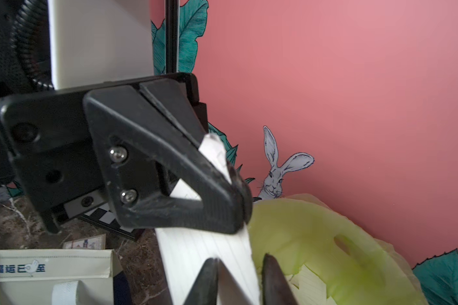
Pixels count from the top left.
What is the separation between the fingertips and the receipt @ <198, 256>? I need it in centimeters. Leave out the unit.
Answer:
2.0
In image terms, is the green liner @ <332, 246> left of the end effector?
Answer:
no
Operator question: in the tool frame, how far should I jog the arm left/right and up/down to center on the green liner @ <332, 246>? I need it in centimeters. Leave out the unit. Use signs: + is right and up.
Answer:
(16.4, -23.1)
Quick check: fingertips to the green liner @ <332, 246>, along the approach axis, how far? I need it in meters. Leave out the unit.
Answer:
0.202
